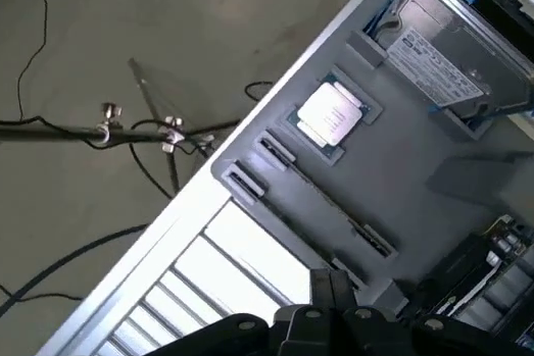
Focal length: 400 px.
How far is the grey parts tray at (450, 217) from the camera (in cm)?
34.1
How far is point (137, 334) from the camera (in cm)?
34.1
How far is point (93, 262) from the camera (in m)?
1.21
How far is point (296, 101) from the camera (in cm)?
34.0
